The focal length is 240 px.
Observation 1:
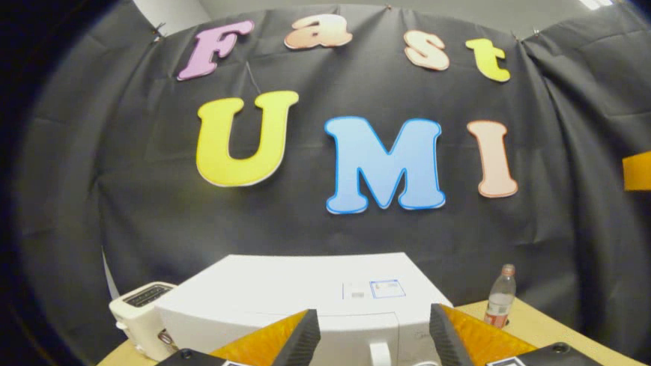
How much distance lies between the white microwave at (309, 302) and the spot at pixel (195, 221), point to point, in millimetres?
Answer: ~529 mm
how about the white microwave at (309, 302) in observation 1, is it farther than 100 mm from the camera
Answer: Yes
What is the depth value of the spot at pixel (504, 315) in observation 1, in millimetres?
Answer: ~347 mm
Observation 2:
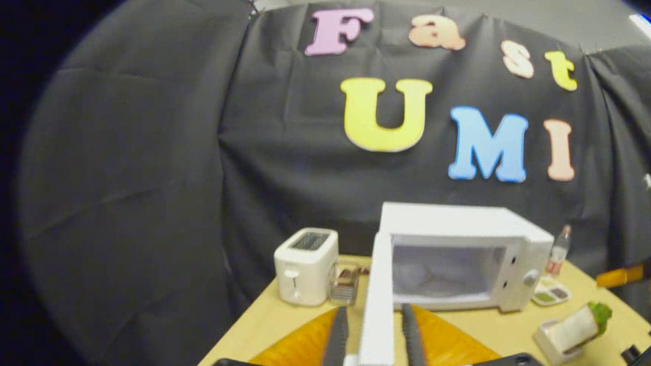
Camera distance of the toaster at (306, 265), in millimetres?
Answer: ~557 mm
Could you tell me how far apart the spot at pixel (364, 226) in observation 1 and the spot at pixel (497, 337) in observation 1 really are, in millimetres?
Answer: ~581 mm
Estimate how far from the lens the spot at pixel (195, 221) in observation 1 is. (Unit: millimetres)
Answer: ~650 mm
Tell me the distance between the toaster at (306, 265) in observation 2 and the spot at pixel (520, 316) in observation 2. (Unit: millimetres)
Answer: ~619 mm
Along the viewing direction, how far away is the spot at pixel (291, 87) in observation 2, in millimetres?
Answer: ~907 mm
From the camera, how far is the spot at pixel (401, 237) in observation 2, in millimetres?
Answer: ~479 mm
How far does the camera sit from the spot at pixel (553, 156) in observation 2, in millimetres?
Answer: ~685 mm
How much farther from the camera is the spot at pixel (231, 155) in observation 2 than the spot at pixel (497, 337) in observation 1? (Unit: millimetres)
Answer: 870 mm
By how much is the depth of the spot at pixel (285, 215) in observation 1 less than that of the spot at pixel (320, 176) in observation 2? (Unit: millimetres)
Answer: 242 mm
